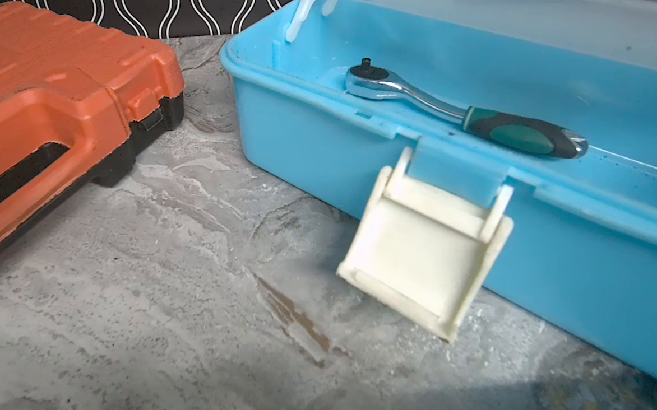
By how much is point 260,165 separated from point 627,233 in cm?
16.3

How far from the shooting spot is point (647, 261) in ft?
0.49

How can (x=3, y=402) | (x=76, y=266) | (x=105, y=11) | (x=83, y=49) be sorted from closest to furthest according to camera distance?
(x=3, y=402) < (x=76, y=266) < (x=83, y=49) < (x=105, y=11)

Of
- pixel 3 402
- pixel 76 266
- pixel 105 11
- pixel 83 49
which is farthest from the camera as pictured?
pixel 105 11

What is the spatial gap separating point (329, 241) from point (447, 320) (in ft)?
0.22

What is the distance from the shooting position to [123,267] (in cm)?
18.0

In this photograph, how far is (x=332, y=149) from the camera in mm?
189

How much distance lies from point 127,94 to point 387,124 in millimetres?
144

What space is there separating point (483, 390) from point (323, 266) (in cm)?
7.9

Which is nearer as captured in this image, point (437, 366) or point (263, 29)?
point (437, 366)

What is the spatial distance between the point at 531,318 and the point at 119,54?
253 millimetres

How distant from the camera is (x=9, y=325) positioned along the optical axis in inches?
5.96

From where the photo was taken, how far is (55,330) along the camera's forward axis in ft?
0.51

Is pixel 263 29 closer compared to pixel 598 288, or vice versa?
pixel 598 288

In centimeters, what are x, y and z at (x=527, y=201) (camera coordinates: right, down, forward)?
(7.0, -0.2, 15.7)

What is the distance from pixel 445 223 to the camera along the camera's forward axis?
0.16 metres

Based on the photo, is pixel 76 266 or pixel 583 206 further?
pixel 76 266

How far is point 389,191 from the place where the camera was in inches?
6.44

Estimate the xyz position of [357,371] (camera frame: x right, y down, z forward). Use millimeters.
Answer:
(10, 65, 168)

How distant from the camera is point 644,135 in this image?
0.24 metres

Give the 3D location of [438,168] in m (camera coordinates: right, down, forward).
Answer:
(0.040, -0.014, 0.158)

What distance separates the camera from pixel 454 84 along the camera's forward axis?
0.26m

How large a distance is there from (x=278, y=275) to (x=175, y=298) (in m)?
0.05
